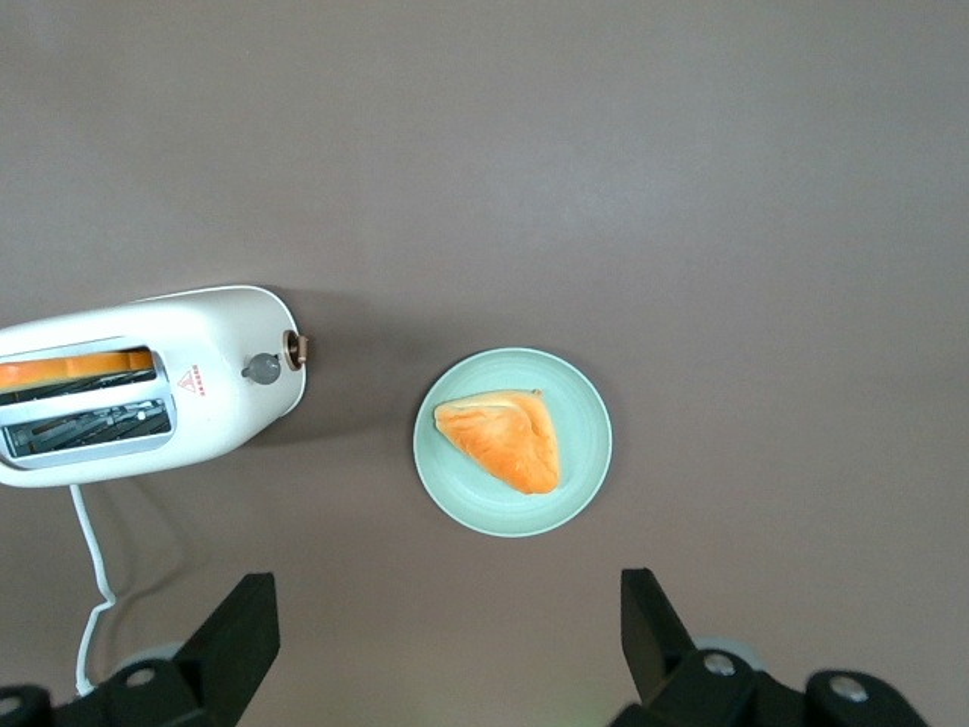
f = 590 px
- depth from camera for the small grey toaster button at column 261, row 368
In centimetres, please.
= 44.4
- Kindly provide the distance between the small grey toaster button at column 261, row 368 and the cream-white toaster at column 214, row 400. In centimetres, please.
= 4.1
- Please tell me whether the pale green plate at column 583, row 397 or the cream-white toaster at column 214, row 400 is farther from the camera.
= pale green plate
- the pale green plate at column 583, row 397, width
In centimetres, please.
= 20.1
